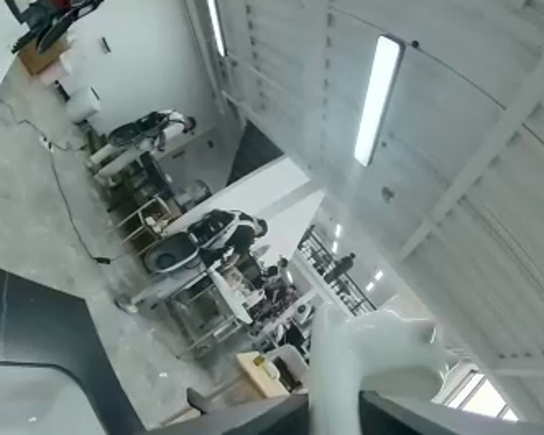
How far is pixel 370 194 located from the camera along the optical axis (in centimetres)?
301.4

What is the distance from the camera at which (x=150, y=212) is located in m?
3.473

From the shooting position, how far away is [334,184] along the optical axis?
11.209 ft

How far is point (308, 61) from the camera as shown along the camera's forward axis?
2.633 metres

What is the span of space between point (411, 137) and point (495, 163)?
2.565ft

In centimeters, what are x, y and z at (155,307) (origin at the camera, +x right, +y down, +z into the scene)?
(-135.2, 96.0, 264.2)

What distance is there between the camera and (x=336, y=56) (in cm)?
230.7

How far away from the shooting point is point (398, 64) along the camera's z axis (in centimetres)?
142.6

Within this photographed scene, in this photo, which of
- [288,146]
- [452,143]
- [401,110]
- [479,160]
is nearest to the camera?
[479,160]

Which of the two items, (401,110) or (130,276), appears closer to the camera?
(401,110)

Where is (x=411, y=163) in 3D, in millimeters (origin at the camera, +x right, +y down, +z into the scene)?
(1284, -564, 2122)

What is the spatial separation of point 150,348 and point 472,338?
3526 mm

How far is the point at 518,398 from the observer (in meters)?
1.533

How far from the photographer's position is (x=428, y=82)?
1.561 m

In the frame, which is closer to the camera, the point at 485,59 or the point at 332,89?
the point at 485,59

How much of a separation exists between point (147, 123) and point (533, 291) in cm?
474.9

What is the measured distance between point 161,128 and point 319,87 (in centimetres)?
206.5

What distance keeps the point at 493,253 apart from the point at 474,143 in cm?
101.2

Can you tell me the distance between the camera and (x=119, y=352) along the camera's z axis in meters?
1.584

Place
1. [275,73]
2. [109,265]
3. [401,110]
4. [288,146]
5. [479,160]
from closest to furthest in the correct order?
[479,160] < [401,110] < [109,265] < [275,73] < [288,146]

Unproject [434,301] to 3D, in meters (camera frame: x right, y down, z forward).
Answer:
(1.960, 0.972, 2.456)

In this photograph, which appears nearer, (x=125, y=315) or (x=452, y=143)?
(x=452, y=143)

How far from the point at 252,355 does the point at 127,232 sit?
2.647 m
